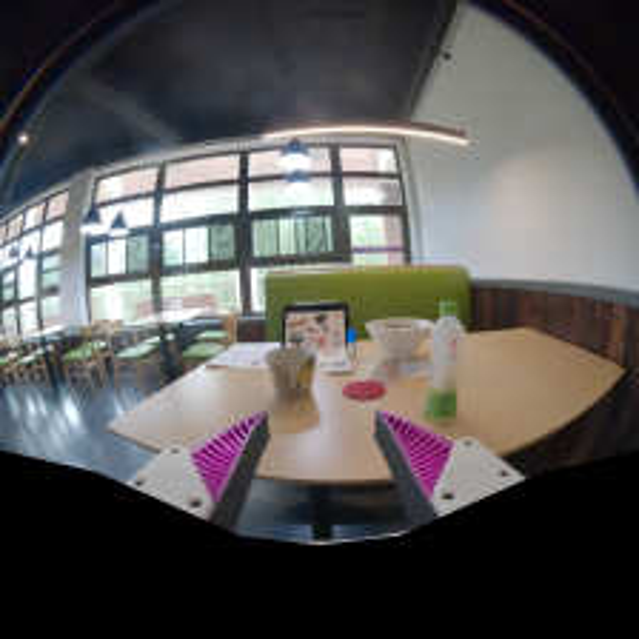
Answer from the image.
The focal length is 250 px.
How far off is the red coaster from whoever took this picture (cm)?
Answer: Approx. 50.1 centimeters
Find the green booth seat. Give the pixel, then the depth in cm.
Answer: <366, 289>, 144.7 centimeters
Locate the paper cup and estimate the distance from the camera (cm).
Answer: <292, 369>, 46.2 centimeters
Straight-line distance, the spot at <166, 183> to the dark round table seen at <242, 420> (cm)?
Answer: Not in this picture
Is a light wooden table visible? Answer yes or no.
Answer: Yes
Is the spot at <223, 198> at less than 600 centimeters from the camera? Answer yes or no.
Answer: Yes
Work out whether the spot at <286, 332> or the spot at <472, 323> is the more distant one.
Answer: The spot at <472, 323>
